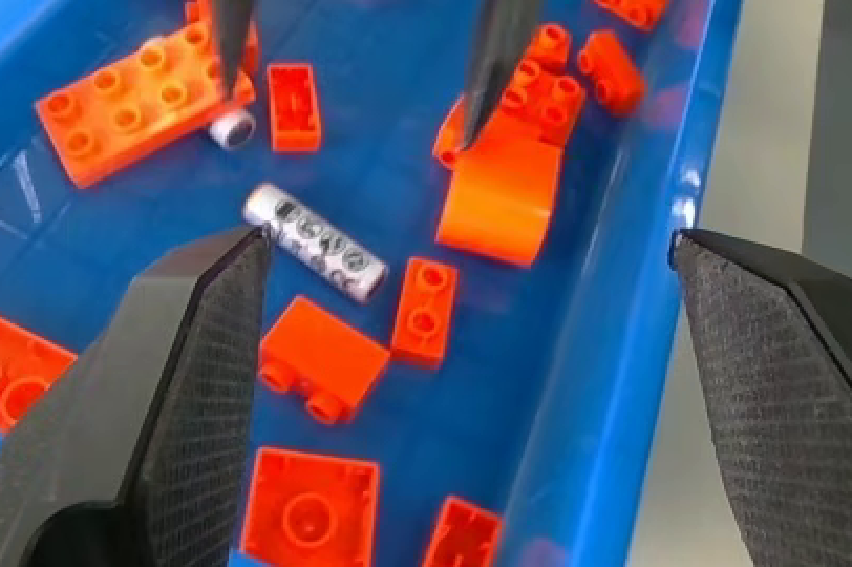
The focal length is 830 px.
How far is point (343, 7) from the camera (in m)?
0.309
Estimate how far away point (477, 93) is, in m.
0.235
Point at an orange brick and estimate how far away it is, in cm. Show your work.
Location: (147, 99)
Edge pixels: (55, 146), (217, 62)
Apparent size = sqrt((217 - 55)^2 + (146 - 62)^2) = 182 px
Physical size: about 5.3 cm
Depth = focal length * physical size / apparent size = 830 * 5.3 / 182 = 24.2 cm
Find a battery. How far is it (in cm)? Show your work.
Location: (301, 232)
Edge pixels: (250, 194), (377, 287)
Apparent size = sqrt((377 - 250)^2 + (287 - 194)^2) = 157 px
Physical size: about 4.6 cm
Depth = focal length * physical size / apparent size = 830 * 4.6 / 157 = 24.3 cm
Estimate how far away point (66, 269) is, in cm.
23.0
